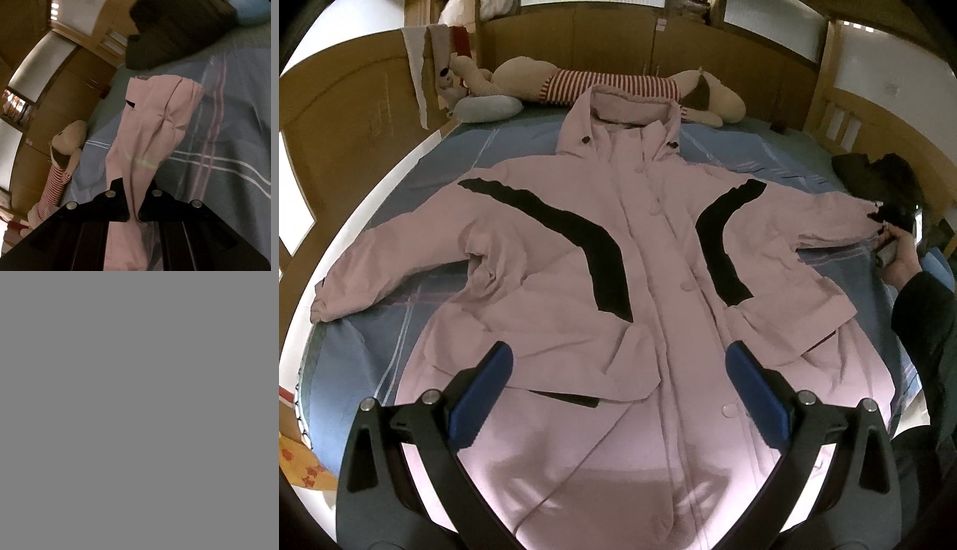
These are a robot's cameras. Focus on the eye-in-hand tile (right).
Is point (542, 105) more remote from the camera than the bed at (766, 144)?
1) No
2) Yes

2

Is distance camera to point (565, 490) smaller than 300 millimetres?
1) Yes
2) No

1

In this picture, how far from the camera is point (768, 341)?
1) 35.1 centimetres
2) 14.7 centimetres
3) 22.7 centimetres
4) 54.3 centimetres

3

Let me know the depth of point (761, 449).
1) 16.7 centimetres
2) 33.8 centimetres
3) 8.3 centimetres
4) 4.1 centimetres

1

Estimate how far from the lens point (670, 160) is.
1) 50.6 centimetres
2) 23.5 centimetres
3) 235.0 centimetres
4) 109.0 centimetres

1

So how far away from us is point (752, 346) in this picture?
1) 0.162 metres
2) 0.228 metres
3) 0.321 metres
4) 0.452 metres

2

